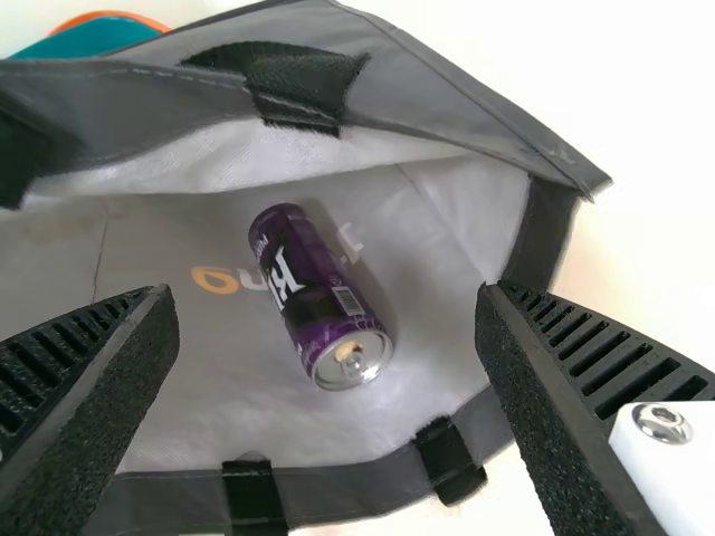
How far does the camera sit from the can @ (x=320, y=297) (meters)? 0.280 meters
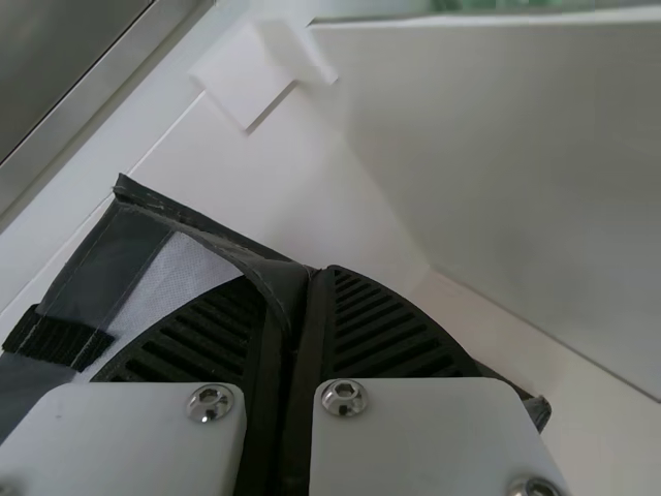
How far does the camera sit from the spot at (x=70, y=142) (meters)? 0.396 meters
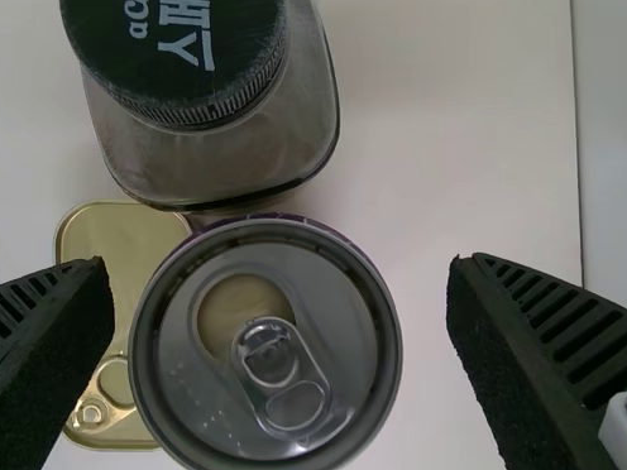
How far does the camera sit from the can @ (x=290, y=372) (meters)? 0.100 meters
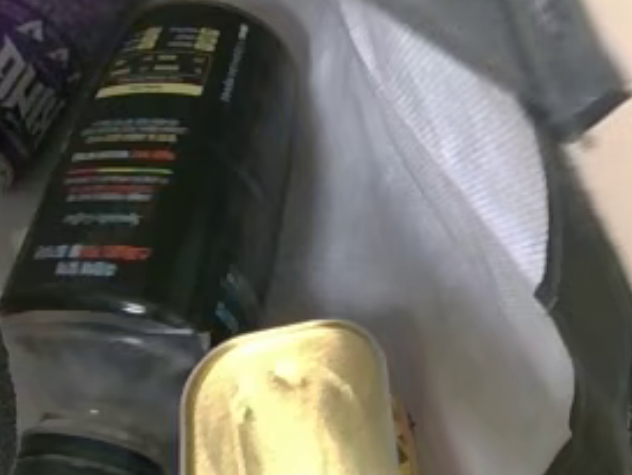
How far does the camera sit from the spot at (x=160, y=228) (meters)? 0.254 meters
